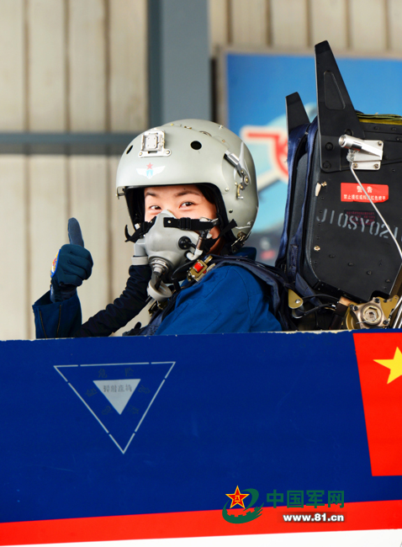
1. Does the gray flight helmet have a width larger than 0.61 meters? Write 1 for yes and 0 for no.
0
2. Would the oxygen mask make it through a 0.049 meters-wide passage? Write 1 for yes and 0 for no.
0
3. I need the length of the oxygen mask. (in metres) Leave out the unit.
0.17
